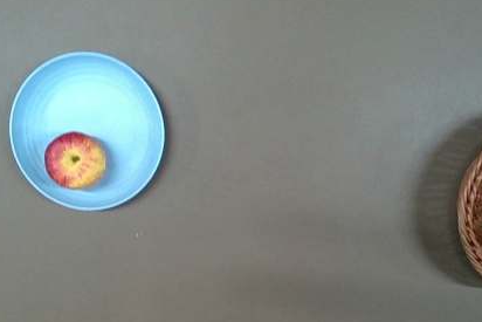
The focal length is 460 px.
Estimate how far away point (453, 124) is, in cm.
61.2
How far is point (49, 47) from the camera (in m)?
0.585
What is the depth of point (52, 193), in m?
0.596
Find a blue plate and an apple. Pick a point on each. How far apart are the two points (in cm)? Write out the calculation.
Blue plate: at (91, 94), depth: about 59.4 cm
Apple: at (74, 157), depth: about 54.7 cm
Offset across the image: about 9.0 cm
Depth offset = 59.4 - 54.7 = 4.7 cm
Total distance = sqrt(offset across the image^2 + depth offset^2) = sqrt(9.0^2 + 4.7^2) = 10.2 cm
